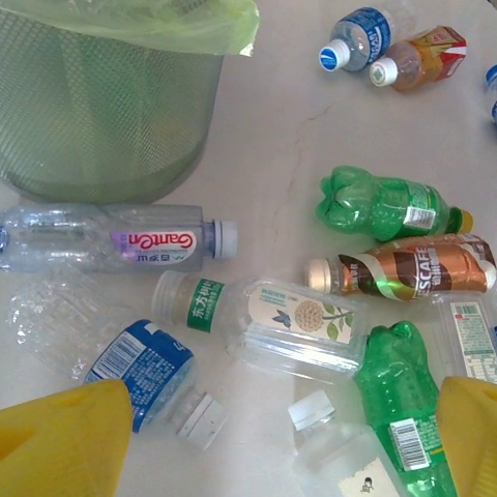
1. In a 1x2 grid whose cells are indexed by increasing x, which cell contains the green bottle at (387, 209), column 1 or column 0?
Column 1.
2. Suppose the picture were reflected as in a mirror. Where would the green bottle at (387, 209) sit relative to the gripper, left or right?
Left.
